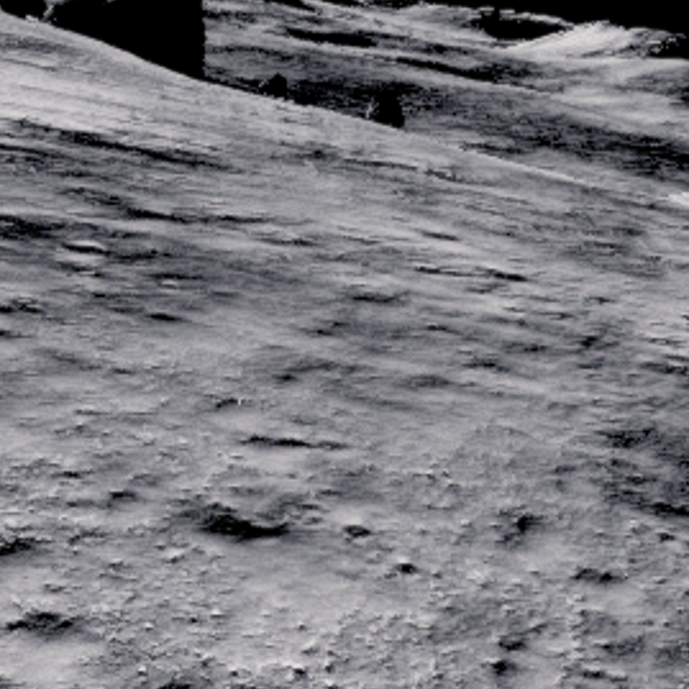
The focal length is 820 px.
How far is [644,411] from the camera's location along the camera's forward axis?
1412 cm

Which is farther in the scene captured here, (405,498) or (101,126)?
(101,126)

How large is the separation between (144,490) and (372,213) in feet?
52.2

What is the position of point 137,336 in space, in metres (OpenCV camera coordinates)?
(-3.14, -0.08, 12.16)

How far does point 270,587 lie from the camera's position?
7533 millimetres

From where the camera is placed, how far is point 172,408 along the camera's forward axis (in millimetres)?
10377

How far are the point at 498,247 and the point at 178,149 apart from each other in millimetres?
10240

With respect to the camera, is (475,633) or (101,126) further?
(101,126)

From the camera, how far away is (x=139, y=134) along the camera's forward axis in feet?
86.6

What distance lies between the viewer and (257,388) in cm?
1151

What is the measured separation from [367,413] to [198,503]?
362 centimetres

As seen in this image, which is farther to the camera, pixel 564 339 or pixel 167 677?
pixel 564 339

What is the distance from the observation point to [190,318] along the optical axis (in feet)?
43.6

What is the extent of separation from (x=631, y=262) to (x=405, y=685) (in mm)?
20043

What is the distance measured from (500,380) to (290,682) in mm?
8333

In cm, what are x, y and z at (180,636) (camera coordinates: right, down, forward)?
(-139, 247, 665)

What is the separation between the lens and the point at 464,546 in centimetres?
899

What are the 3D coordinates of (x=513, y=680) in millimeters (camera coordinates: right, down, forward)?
(1481, 2986, 7143)

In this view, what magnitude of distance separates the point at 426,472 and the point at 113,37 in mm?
52655

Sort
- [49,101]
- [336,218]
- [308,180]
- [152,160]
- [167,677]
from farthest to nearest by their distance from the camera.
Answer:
[49,101]
[308,180]
[152,160]
[336,218]
[167,677]

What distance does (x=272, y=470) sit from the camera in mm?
9555

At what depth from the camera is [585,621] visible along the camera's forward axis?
324 inches

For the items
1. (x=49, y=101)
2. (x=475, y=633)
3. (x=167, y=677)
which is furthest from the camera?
(x=49, y=101)
